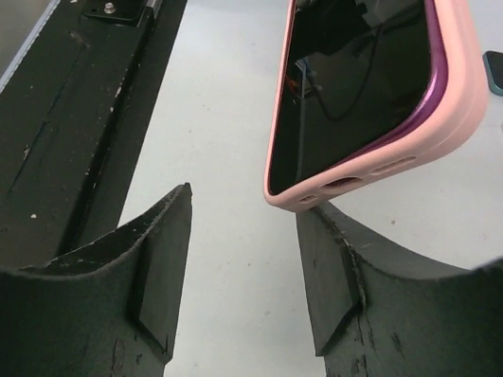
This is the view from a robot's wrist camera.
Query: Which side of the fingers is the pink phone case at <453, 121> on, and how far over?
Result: I'd say 1.7 in to the right.
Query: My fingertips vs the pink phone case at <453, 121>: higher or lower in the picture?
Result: In the picture, the fingertips appear lower than the pink phone case at <453, 121>.
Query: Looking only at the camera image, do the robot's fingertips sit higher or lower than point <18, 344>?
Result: The robot's fingertips are higher in the camera image.
